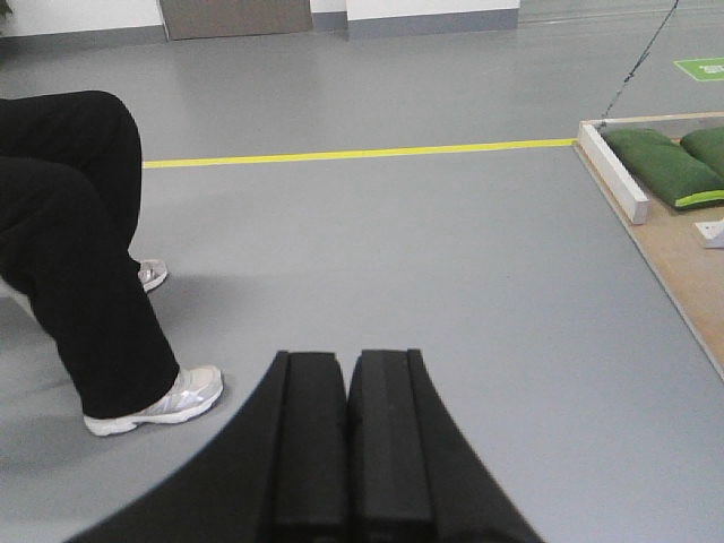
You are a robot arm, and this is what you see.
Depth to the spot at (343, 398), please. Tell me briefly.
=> Close to 12.8 cm.
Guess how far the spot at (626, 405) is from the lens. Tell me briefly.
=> Around 109.5 cm.
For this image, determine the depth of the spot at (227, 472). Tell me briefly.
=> About 9.2 cm.
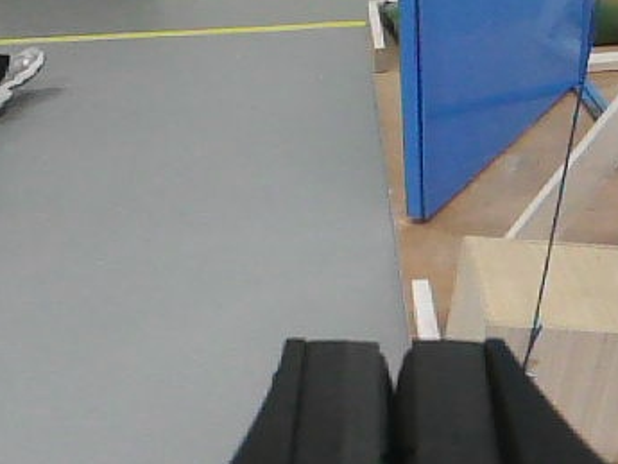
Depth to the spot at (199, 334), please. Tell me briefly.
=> Close to 167.6 cm.
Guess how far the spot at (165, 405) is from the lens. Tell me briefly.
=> Around 151.4 cm.
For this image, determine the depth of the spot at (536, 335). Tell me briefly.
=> About 106.8 cm.
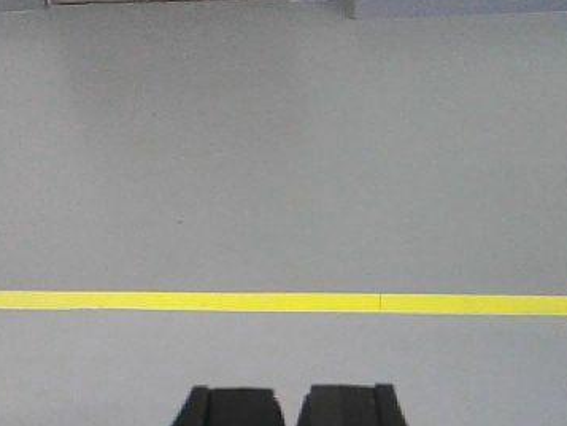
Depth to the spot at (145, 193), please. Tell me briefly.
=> Close to 183.0 cm.
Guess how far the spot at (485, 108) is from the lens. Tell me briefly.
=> Around 200.5 cm.
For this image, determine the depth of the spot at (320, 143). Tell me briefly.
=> About 194.5 cm.
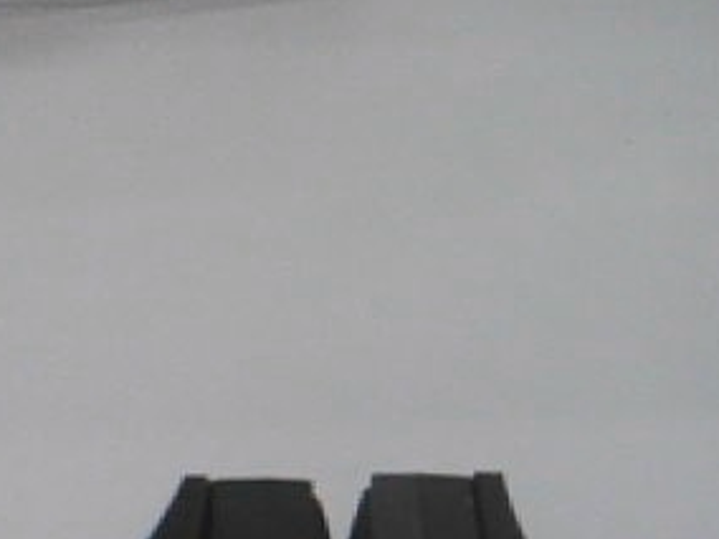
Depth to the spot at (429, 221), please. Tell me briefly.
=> Close to 164.2 cm.
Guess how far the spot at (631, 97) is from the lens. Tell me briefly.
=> Around 185.9 cm.
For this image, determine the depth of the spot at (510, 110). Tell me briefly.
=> About 185.8 cm.
